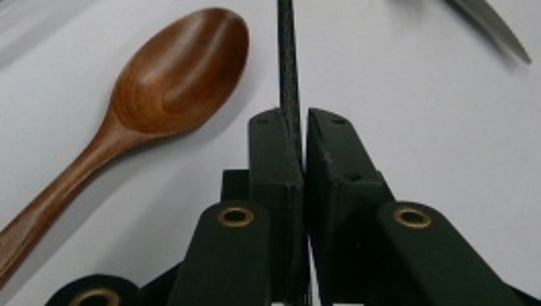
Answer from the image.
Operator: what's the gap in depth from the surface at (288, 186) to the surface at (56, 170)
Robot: Around 7.8 centimeters.
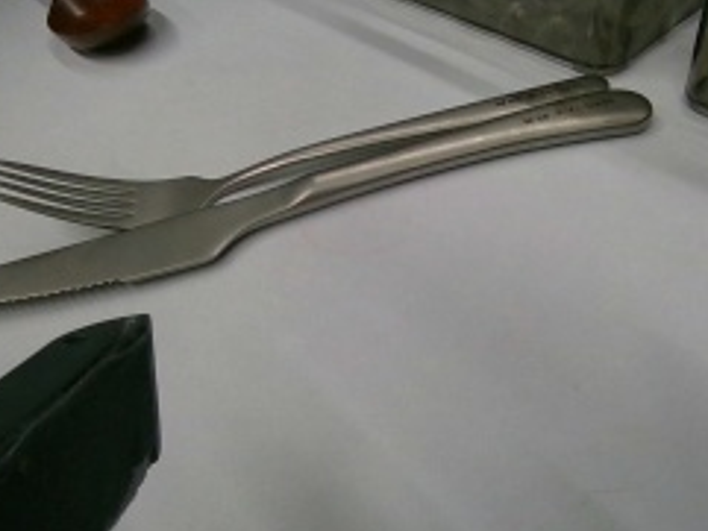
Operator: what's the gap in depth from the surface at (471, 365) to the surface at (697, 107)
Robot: Around 4.5 centimeters.
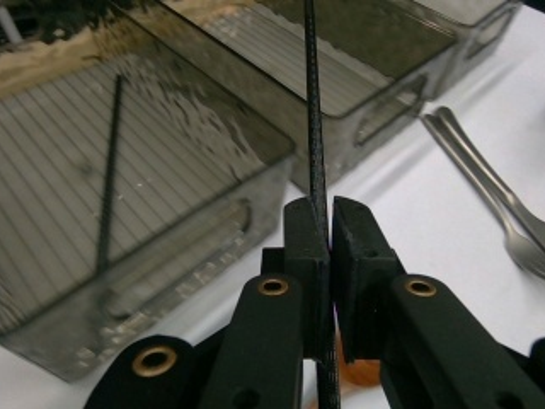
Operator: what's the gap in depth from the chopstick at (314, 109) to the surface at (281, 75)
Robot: Around 20.8 centimeters.
